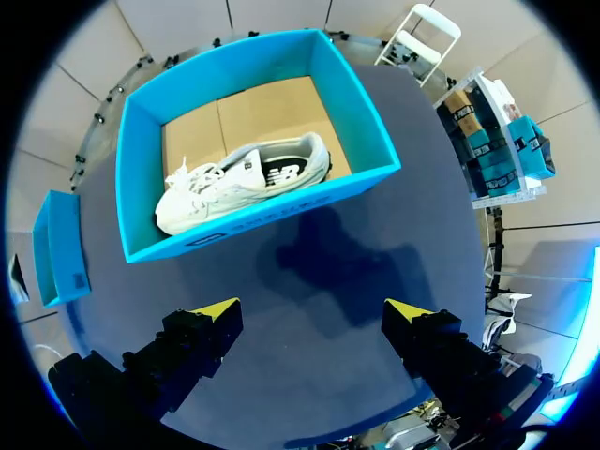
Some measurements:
**does the camera sit more than 100 mm from the spot at (x=336, y=184)**
yes

**does the camera sit more than 400 mm from the spot at (x=343, y=86)**
no

**does the camera sit more than 500 mm from the spot at (x=309, y=229)**
no

**does the camera sit more than 600 mm from the spot at (x=298, y=380)**
no

